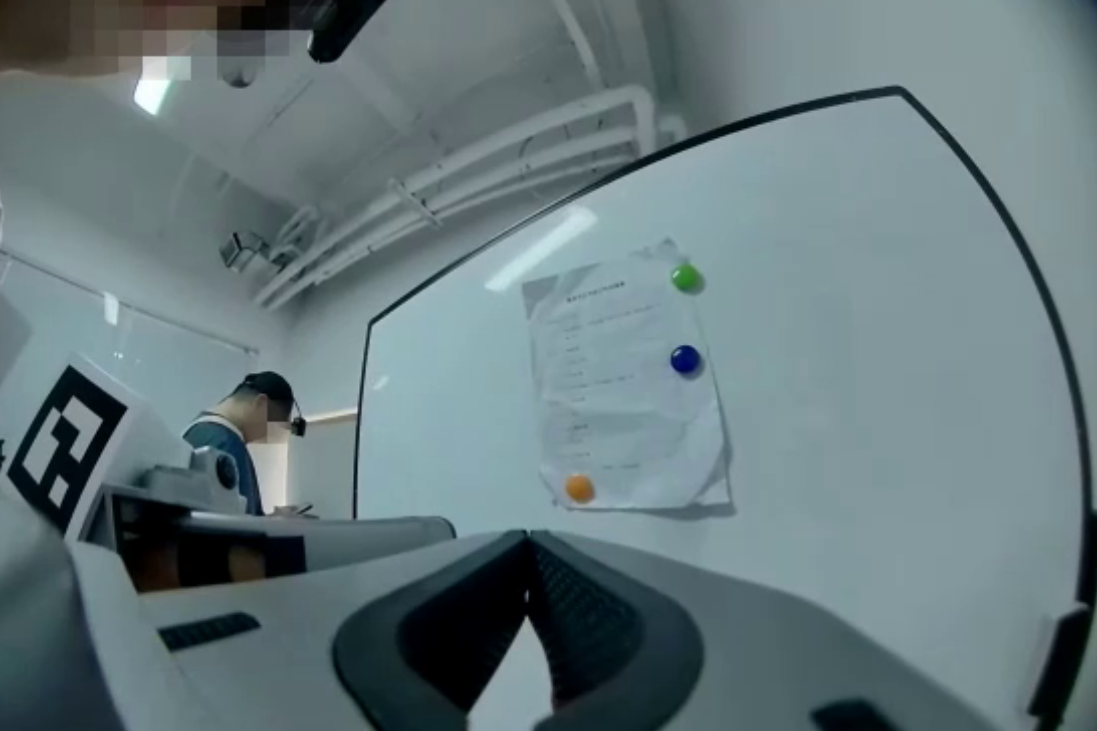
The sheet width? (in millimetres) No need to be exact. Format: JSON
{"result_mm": 214}
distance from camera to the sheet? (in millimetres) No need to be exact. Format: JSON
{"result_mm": 326}
